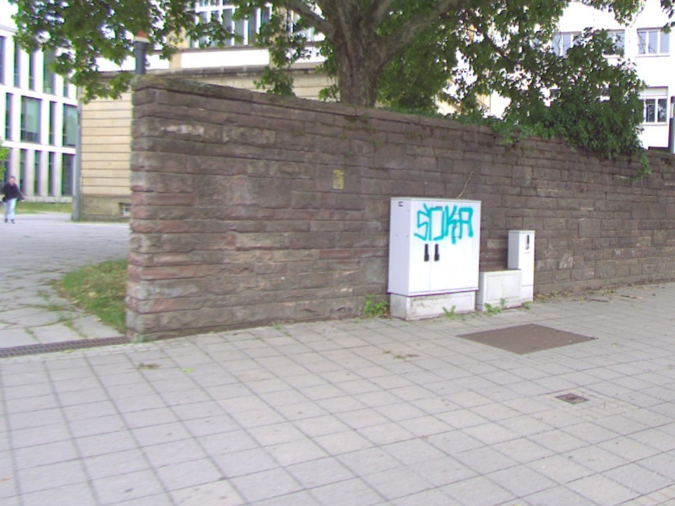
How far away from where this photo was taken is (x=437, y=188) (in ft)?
27.1

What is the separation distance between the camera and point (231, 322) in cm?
686

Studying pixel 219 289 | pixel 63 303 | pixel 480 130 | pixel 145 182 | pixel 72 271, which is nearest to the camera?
pixel 145 182

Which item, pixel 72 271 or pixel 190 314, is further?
pixel 72 271

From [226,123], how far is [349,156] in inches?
59.0

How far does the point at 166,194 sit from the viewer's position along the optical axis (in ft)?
21.0

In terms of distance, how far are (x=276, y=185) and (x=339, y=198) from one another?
2.59ft

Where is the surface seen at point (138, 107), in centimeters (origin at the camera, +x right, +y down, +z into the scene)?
(-182, -129, 639)

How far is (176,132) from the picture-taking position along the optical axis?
6385mm

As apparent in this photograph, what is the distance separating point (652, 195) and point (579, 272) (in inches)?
95.3

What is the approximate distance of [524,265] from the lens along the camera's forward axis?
8.85 metres

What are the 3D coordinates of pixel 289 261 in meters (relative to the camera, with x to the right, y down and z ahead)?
(-0.48, 0.08, 7.19)

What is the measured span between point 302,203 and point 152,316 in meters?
1.85

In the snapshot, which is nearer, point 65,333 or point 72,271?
point 65,333

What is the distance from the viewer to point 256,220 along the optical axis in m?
6.92

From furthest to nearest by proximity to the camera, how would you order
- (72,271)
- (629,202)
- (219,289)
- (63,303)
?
(629,202) > (72,271) > (63,303) > (219,289)

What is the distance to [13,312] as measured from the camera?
745cm

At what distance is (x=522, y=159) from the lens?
915 cm

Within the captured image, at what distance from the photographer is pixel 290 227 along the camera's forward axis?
7159 mm

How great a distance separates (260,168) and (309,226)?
81cm

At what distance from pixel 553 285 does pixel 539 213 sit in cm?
109

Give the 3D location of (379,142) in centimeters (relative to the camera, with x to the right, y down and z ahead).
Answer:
(49, -124, 769)
